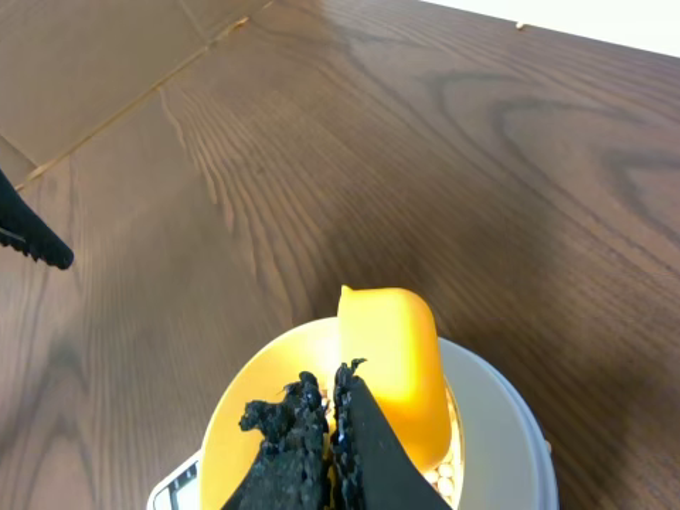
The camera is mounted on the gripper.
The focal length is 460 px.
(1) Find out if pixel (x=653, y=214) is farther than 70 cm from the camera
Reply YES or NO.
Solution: NO
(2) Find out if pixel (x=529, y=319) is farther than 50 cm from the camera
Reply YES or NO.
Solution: NO
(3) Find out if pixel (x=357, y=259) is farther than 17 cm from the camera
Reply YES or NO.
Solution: YES
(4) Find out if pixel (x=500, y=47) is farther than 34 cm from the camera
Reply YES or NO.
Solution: YES
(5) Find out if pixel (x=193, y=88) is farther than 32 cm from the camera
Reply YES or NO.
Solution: YES
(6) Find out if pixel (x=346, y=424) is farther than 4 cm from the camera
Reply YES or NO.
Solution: YES
